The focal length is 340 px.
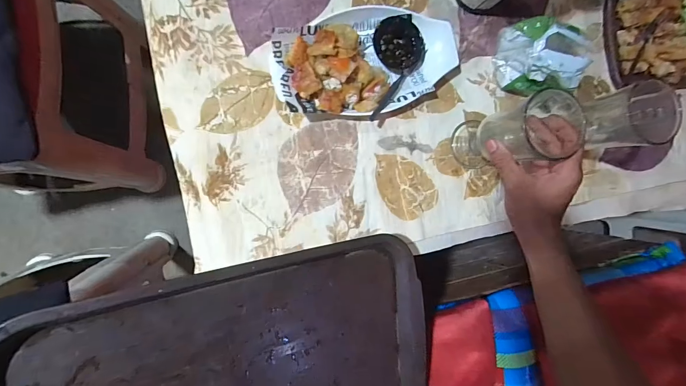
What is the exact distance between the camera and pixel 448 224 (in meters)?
0.48

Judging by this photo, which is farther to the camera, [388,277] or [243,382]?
[388,277]

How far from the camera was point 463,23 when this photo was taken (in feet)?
1.57

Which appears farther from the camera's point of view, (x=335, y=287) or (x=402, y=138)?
(x=402, y=138)

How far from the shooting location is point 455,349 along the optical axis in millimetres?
512

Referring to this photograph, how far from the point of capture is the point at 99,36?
0.84 metres

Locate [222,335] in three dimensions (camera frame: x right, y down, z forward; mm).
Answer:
(-118, 139, 340)

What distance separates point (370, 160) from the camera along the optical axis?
45.4 centimetres

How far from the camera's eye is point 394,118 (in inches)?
18.18

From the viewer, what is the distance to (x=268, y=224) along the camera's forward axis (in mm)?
426

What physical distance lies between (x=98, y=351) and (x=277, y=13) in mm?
397

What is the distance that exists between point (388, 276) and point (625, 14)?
0.51 meters

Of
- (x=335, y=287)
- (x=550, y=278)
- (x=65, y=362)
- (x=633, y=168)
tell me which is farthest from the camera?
(x=633, y=168)

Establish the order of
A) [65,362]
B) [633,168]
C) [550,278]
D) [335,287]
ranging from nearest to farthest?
[65,362] < [550,278] < [335,287] < [633,168]

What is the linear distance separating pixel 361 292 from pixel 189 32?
369mm

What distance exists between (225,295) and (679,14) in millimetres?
720

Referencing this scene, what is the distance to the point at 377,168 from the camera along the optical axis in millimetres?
457

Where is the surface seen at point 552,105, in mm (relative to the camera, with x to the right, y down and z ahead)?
(232, -97, 381)

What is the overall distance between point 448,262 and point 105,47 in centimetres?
101.5

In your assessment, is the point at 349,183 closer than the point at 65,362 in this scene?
No

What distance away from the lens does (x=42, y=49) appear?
455 mm

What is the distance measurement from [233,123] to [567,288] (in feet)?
1.29

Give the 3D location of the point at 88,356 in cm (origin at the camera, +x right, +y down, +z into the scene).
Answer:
(-21.3, 13.6, 28.9)
